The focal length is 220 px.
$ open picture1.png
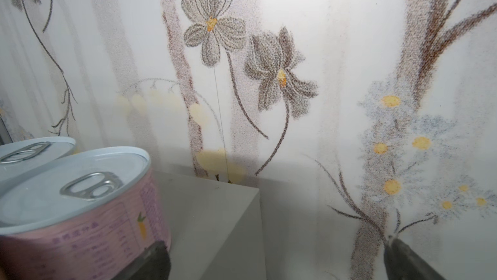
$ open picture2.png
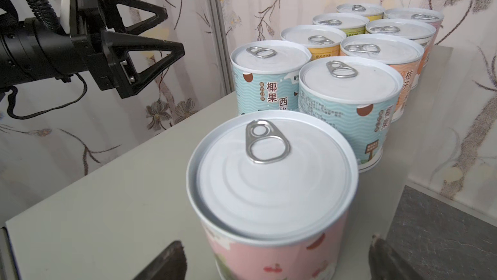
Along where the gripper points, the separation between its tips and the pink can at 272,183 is 1.1 centimetres.
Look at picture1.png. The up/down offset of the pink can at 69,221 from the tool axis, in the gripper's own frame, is 1.0 centimetres up.
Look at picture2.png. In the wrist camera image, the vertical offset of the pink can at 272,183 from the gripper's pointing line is 2.7 centimetres up.
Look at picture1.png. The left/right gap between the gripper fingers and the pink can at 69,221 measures 9.1 centimetres left.
